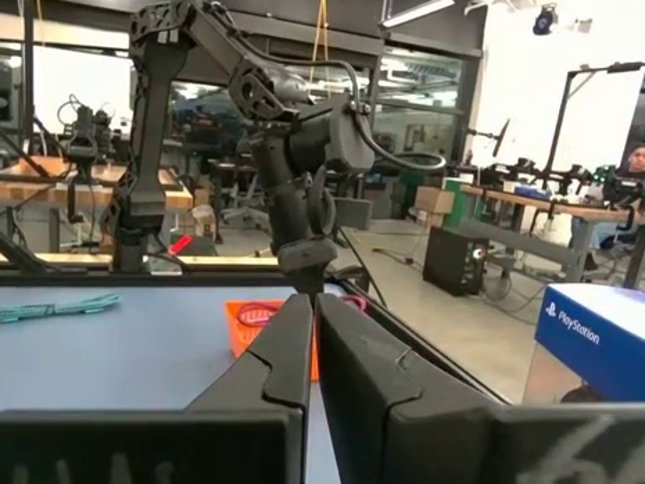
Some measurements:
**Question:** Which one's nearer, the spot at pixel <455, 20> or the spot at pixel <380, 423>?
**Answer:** the spot at pixel <380, 423>

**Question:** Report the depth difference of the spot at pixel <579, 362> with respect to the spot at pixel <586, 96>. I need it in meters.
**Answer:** -3.55 metres

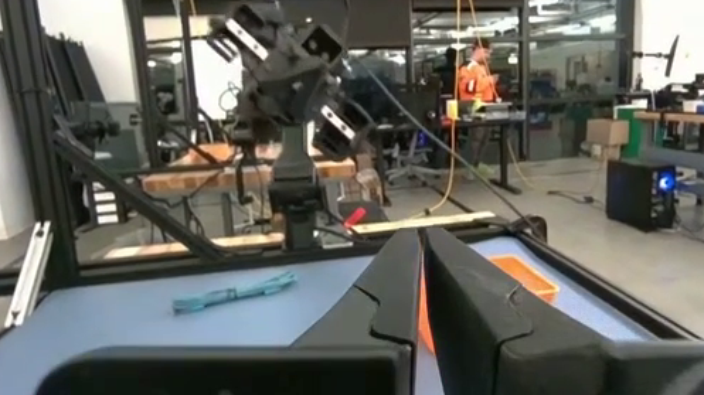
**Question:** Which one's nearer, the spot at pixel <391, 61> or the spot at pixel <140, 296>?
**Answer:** the spot at pixel <140, 296>

